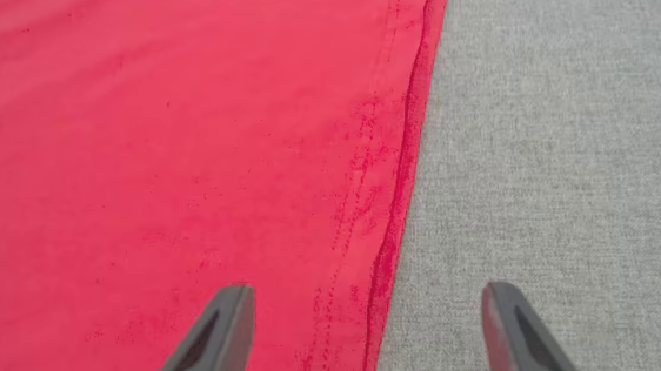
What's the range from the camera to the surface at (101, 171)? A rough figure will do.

23 cm.

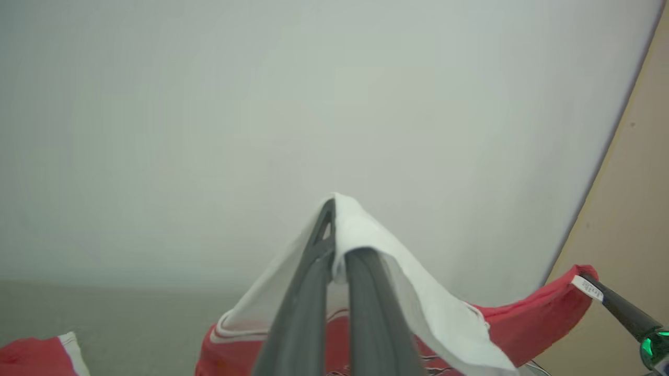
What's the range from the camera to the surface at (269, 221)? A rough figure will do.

61 cm.

